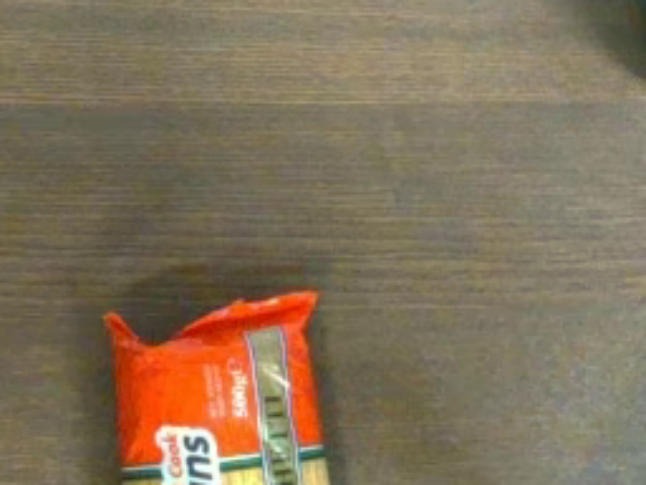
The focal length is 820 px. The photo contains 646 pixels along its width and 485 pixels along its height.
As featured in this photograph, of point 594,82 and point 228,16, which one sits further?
point 594,82

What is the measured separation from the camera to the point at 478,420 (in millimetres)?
397

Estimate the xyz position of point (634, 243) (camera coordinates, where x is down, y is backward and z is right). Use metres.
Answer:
(0.001, -0.447, 0.150)

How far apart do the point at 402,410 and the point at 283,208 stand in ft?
0.36

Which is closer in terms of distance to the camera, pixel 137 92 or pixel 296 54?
pixel 137 92

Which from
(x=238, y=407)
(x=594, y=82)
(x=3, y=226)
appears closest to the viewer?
(x=238, y=407)

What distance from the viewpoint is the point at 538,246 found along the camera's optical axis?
43.2cm

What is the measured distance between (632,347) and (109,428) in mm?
252

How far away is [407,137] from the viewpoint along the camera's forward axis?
0.43m

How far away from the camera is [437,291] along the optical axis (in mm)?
410

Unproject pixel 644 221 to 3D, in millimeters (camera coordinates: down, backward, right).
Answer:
(-10, -452, 156)

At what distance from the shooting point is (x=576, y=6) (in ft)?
1.57

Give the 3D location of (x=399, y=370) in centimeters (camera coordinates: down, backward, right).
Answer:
(5.9, -39.4, 3.3)

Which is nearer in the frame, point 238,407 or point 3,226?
point 238,407

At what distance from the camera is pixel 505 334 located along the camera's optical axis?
0.41 metres

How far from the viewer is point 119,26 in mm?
404

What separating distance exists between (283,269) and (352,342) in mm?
46

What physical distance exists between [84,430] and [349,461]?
0.391 ft

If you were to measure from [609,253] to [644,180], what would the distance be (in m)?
0.05

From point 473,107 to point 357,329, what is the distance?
13.4 cm

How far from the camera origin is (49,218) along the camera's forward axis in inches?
14.43

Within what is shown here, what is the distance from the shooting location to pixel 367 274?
0.40m

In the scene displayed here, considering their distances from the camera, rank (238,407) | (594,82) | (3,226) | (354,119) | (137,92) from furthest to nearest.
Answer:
(594,82), (354,119), (137,92), (3,226), (238,407)
